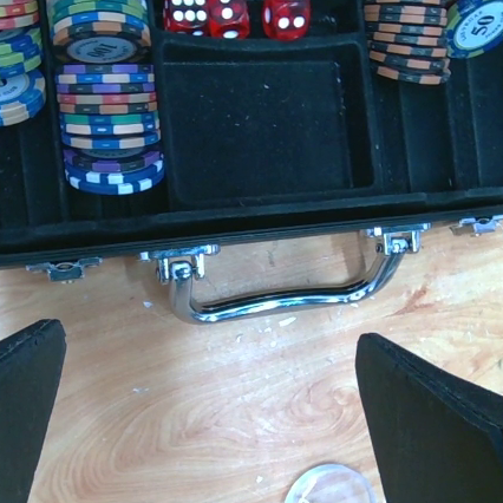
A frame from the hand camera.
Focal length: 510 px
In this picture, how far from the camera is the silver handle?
Around 237 mm.
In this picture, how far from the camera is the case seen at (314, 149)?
Around 253 mm.
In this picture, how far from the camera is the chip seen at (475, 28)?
Around 253 mm.
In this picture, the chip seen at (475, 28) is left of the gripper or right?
Right.
